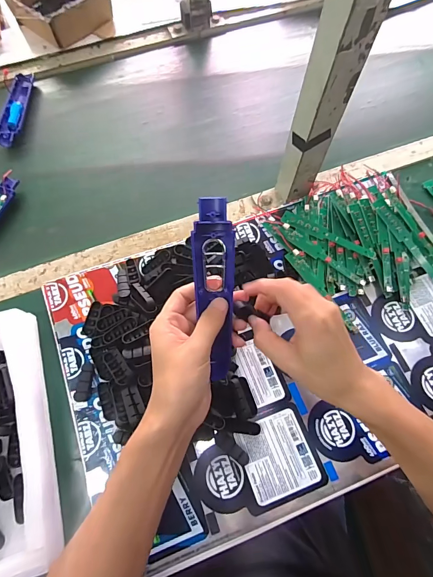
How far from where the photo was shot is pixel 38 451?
372mm

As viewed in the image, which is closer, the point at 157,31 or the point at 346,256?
the point at 346,256

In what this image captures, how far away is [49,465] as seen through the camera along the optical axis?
1.249 ft

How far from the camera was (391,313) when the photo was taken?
457 millimetres

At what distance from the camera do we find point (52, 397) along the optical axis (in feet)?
1.397

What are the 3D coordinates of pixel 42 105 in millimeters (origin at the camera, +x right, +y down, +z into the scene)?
(-323, -341, 615)

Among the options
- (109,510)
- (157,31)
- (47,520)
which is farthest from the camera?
(157,31)

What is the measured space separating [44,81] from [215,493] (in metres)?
0.755

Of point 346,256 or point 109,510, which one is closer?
point 109,510

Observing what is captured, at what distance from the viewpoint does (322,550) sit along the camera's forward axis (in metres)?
0.459

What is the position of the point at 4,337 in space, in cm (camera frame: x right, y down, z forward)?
(-26.6, 6.1, 41.4)

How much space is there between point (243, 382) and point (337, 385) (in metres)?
0.139

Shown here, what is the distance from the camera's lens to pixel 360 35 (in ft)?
0.982

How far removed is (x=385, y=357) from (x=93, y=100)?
661 mm

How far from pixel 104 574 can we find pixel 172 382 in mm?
171

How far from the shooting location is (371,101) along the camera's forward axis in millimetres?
629

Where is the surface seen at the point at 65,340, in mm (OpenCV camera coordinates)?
(-202, 70, 442)

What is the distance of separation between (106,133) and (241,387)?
503 mm

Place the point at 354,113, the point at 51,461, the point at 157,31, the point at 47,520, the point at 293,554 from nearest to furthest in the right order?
the point at 47,520, the point at 51,461, the point at 293,554, the point at 354,113, the point at 157,31

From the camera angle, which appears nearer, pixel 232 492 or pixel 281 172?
pixel 232 492

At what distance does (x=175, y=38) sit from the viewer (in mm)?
685

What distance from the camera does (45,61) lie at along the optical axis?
25.70 inches

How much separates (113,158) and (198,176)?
6.64 inches
